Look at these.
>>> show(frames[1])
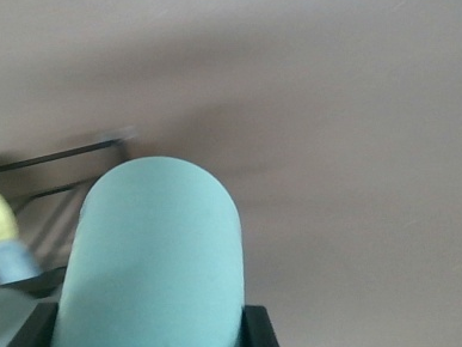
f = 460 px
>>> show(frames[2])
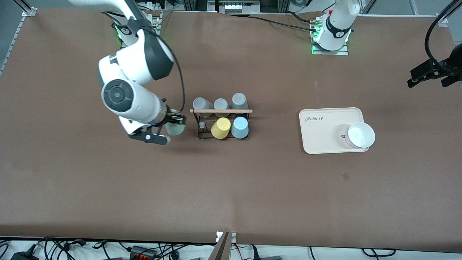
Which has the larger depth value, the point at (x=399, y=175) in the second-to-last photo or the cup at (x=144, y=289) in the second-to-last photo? point at (x=399, y=175) in the second-to-last photo
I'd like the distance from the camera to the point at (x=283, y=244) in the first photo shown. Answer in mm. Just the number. 419
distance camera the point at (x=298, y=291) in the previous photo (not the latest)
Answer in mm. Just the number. 439
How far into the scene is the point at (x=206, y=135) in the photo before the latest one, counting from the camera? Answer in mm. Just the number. 376
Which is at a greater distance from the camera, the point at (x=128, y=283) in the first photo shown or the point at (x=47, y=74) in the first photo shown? point at (x=47, y=74) in the first photo shown
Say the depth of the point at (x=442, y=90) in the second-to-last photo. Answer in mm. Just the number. 374
